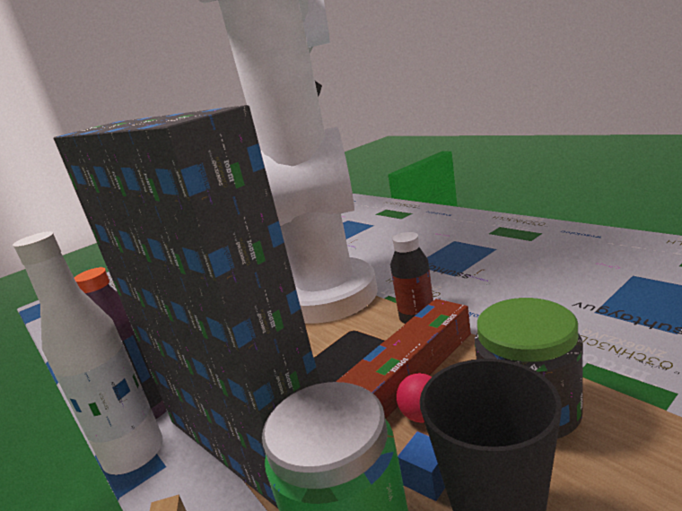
### Does the surface at (101, 151) fall at a range of less than 60 cm from the camera? (Y/N)
Y

### Give me the range from the camera to the box at (412, 350).
48.2 cm

### What's the spatial distance between the surface at (553, 500) and the box at (412, 350)?
17.5 cm

### Work out how far the surface at (321, 442) is from the camera's viewpoint.
25.2 cm

### What's the distance to the surface at (553, 500) from the camera position?
35.0 cm

### Determine whether the bottle at (90, 361) is located at a distance greater than 60 cm from the camera. (Y/N)
N

### Say the depth of the cup at (494, 420).
35.2 cm

